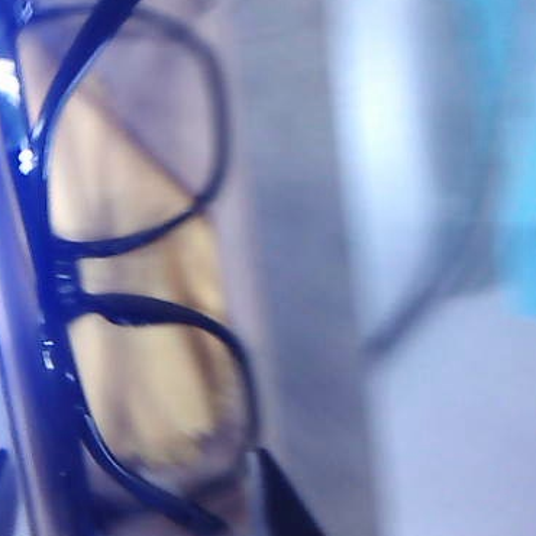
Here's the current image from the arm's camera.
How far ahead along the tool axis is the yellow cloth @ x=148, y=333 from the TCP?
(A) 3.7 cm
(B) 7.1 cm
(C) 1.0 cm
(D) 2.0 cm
B
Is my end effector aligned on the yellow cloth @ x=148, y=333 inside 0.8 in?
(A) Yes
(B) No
B
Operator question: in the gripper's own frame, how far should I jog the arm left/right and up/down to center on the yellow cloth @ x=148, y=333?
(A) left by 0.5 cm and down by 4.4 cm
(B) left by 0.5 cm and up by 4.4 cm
A
